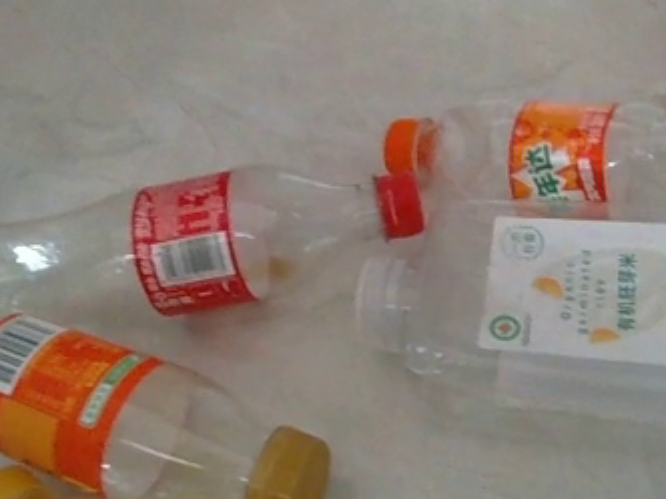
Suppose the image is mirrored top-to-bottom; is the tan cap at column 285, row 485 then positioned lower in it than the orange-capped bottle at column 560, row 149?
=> no
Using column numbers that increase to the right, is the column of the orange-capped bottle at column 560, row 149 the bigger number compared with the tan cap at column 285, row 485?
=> yes
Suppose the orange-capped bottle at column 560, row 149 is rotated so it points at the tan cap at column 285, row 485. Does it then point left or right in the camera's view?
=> left
